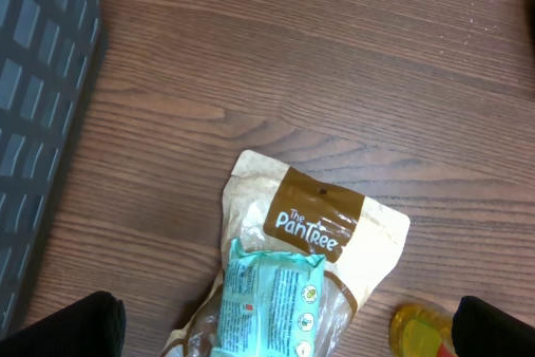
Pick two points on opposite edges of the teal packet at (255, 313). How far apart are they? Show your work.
Actual span ≈ 7.1 cm
Endpoints: (220, 308), (317, 322)
Span in the image = √((317 - 220)² + (322 - 308)²) = 98 px
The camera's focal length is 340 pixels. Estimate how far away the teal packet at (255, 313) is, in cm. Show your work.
Distance from the camera = focal length × actual span / span in the image = 340 × 7.1 / 98 = 24.6 cm
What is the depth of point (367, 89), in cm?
31.9
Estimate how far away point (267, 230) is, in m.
0.273
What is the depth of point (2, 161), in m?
0.192
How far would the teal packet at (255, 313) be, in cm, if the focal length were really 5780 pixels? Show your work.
Distance from the camera = focal length × actual span / span in the image = 5780 × 7.1 / 98 = 418.8 cm
